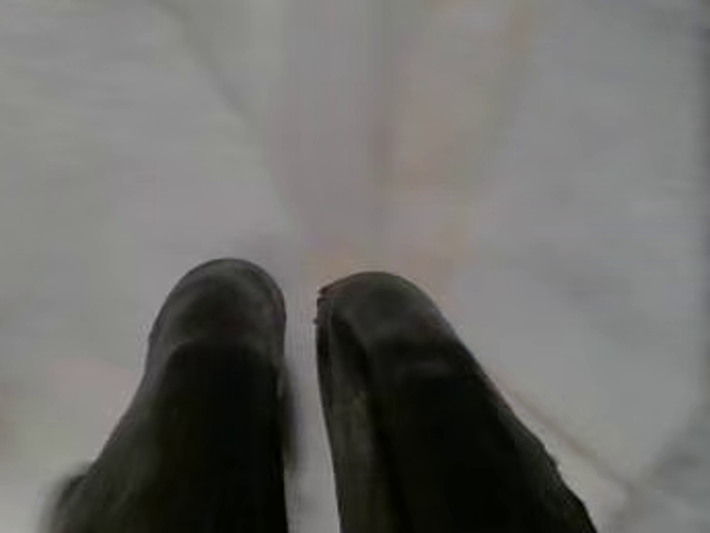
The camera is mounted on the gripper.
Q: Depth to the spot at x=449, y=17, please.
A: The depth is 652 millimetres.
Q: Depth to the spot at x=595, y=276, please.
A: The depth is 673 millimetres.
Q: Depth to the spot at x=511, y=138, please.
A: The depth is 663 millimetres.
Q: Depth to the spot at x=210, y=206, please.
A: The depth is 633 millimetres.
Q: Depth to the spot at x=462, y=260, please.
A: The depth is 660 millimetres.
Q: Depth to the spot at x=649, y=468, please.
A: The depth is 685 millimetres.
